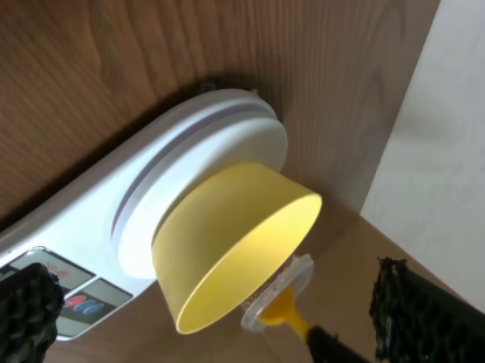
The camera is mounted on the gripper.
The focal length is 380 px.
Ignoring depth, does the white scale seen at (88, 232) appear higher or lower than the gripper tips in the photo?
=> Higher
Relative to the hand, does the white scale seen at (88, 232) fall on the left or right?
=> Left
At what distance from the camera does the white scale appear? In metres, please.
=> 0.202 m
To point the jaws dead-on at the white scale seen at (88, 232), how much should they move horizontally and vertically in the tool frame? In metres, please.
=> 0.069 m to the left, then 0.055 m down
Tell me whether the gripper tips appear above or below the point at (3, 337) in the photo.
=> Above
